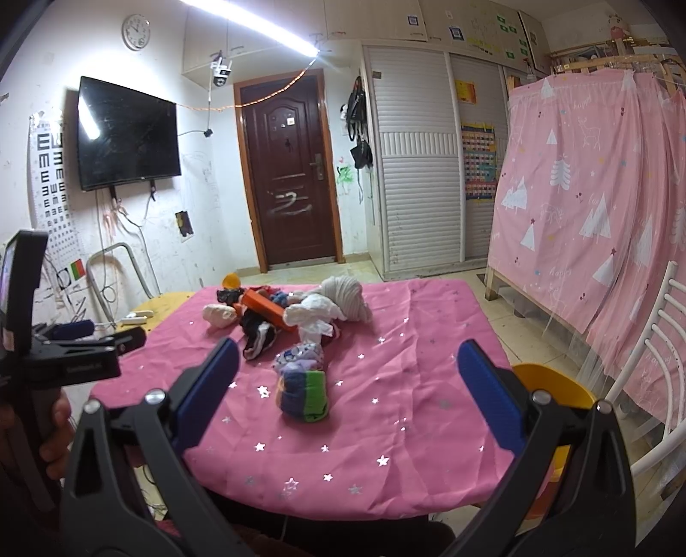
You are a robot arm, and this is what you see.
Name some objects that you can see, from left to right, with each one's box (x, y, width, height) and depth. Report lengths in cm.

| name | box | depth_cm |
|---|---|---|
| yellow bucket | [222, 273, 19, 16] | 52.3 |
| brown door | [241, 76, 95, 189] | 243.7 |
| orange box | [241, 289, 56, 43] | 35.9 |
| white plastic bag | [283, 294, 63, 50] | 33.6 |

